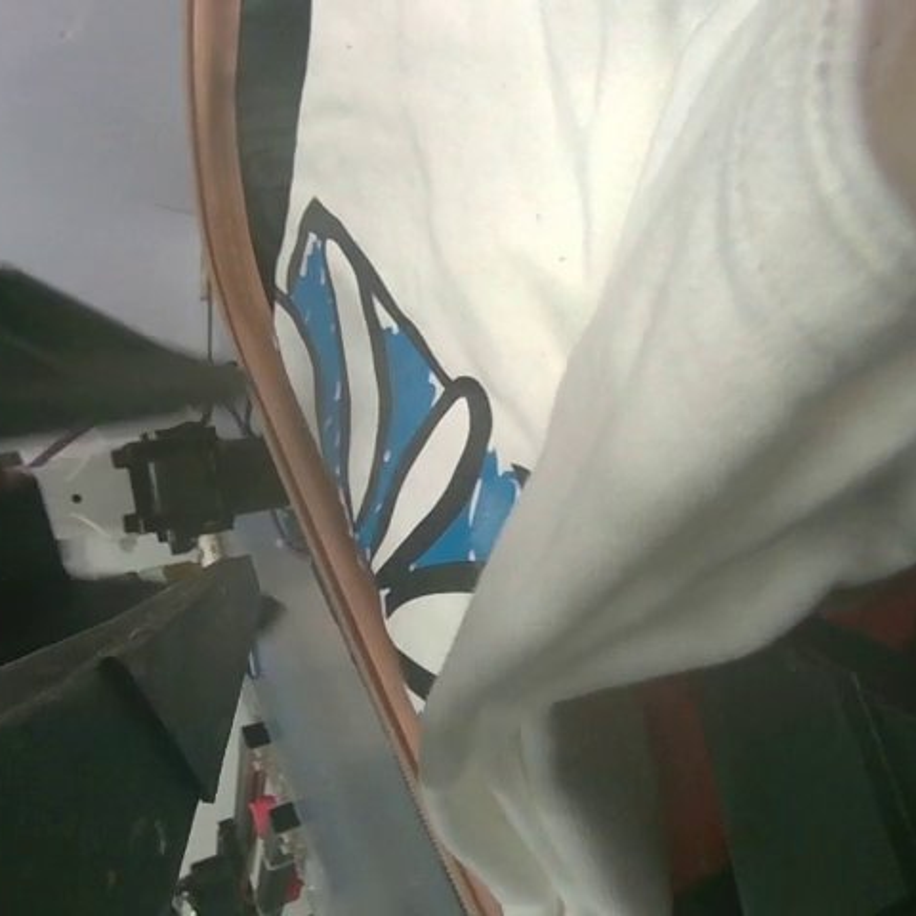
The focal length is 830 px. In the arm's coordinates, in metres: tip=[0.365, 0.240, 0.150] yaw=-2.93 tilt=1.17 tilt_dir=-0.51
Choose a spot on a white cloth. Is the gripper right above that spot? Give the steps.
White cloth: at (827, 243)
Going straight down, the gripper lands at: (621, 541)
Gap right in the picture ≈ 0.070 m
Gap up in the picture ≈ 0.055 m
Picture right, in the arm's axes = (cos(yaw), sin(yaw)) = (cos(-2.93), sin(-2.93)) = (-0.978, -0.210)
Picture up, in the arm's axes = (-sin(yaw), cos(yaw)) = (0.210, -0.978)
Move = gap right × picture right + gap up × picture up = 0.070 × (-0.978, -0.210) + 0.055 × (0.210, -0.978) = (-0.057, -0.068) m
Goal = tip + move = (0.365, 0.240) + (-0.057, -0.068) = (0.308, 0.172) m
Length of the move = √((-0.057)² + (-0.068)²) = 0.089 m
Lined up (within 0.02 m)? 0.089 ≥ 0.02, so no
